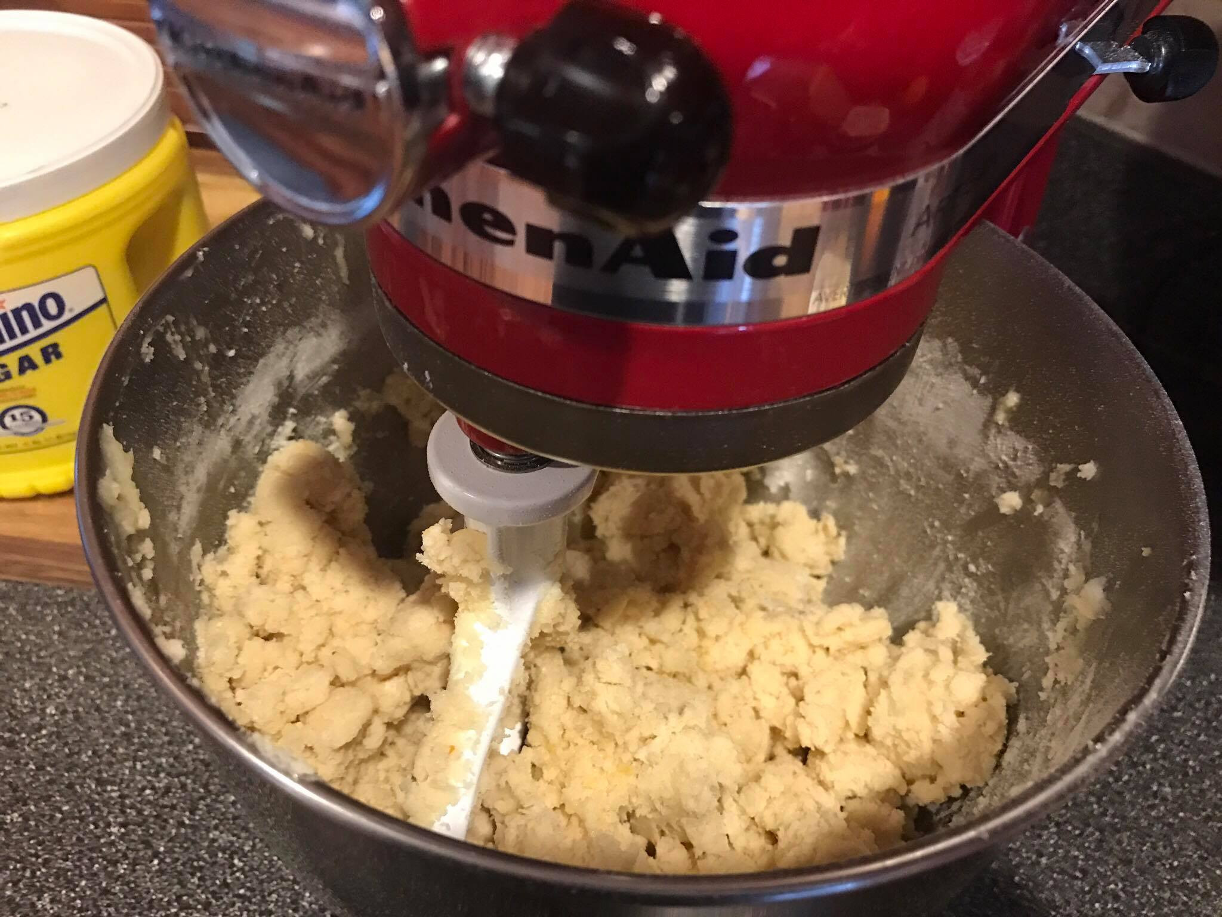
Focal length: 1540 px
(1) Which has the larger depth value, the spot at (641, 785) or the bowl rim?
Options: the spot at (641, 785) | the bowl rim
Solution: the spot at (641, 785)
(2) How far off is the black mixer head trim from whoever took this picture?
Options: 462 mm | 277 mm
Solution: 277 mm
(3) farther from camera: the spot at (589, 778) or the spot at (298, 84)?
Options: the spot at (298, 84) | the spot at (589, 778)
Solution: the spot at (589, 778)
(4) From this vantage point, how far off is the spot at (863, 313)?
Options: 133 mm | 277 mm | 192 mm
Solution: 277 mm
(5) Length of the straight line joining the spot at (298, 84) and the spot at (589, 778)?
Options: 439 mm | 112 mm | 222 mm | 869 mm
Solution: 222 mm
